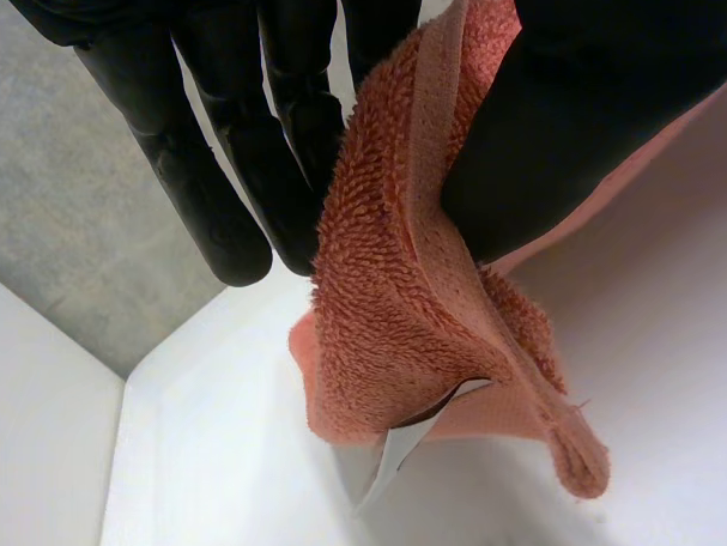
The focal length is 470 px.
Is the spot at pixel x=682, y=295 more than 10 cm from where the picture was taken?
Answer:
yep
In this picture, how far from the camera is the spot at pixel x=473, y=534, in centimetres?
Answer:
around 21.7 cm
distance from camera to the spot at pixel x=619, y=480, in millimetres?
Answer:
around 198 mm
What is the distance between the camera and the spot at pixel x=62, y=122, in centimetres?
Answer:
around 58.1 cm
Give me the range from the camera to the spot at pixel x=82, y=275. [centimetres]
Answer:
around 63.8 cm
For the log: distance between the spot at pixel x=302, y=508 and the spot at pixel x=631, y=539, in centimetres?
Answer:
around 18.7 cm
